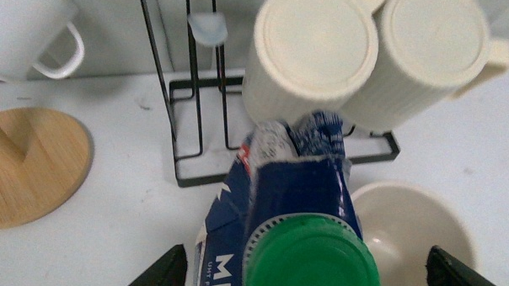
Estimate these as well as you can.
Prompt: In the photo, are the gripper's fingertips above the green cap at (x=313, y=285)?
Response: Yes.

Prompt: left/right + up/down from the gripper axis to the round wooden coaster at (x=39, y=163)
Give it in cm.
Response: Left 21.0 centimetres, then down 6.5 centimetres.

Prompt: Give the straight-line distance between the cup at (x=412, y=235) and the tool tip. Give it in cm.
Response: Roughly 19.1 centimetres.

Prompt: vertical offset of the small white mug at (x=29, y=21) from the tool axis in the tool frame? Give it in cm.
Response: Up 5.0 centimetres.

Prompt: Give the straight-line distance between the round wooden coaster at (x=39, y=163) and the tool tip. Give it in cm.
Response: Roughly 28.5 centimetres.

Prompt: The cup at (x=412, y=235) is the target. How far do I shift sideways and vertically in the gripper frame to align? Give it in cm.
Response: Right 10.2 centimetres, then down 10.0 centimetres.

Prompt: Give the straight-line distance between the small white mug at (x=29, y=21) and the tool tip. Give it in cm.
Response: Roughly 22.3 centimetres.

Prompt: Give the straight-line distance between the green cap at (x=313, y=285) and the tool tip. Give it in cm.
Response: Roughly 3.4 centimetres.

